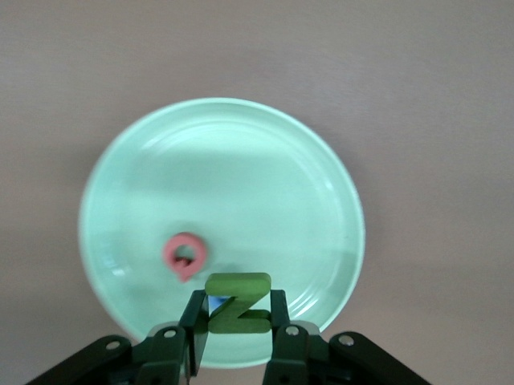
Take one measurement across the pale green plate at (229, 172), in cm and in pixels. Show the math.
Real size ≈ 19.4 cm
Edge pixels: (79, 224), (361, 208)
Apparent size = √((361 − 79)² + (224 − 208)²) = 282 px
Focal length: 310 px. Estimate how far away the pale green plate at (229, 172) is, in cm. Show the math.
Depth = focal length × real size / apparent size = 310 × 19.4 / 282 = 21.3 cm
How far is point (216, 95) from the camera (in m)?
0.22
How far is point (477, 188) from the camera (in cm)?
22.8
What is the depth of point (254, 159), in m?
0.23
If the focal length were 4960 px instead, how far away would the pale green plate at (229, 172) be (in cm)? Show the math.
Depth = focal length × real size / apparent size = 4960 × 19.4 / 282 = 341.2 cm
